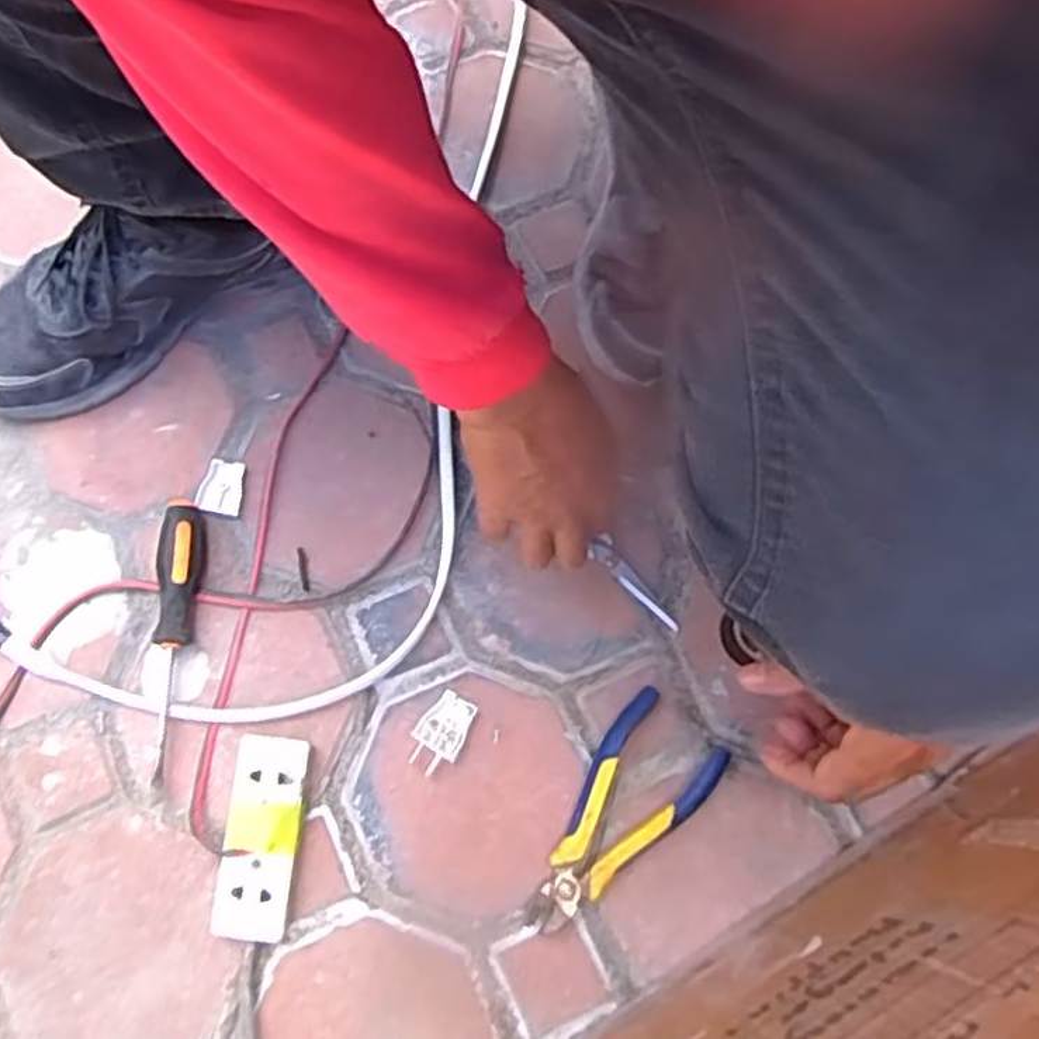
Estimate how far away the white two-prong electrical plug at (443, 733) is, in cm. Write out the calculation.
Opposite edges: (474, 703), (425, 776)
Real size parallel to the image plane ≈ 5.5 cm
Apparent size = sqrt((474 - 425)^2 + (776 - 703)^2) = 88 px
Focal length ≈ 880 px
Distance = focal length * real size / apparent size = 880 * 5.5 / 88 = 55.0 cm
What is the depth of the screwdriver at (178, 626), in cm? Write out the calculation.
Opposite edges: (188, 500), (150, 782)
Real size parallel to the image plane ≈ 18.5 cm
Apparent size = sqrt((188 - 150)^2 + (782 - 500)^2) = 285 px
Distance = focal length * real size / apparent size = 880 * 18.5 / 285 = 57.1 cm
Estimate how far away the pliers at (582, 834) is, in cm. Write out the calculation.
Opposite edges: (710, 746), (555, 930)
Real size parallel to the image plane ≈ 14.7 cm
Apparent size = sqrt((710 - 555)^2 + (930 - 746)^2) = 241 px
Distance = focal length * real size / apparent size = 880 * 14.7 / 241 = 53.7 cm
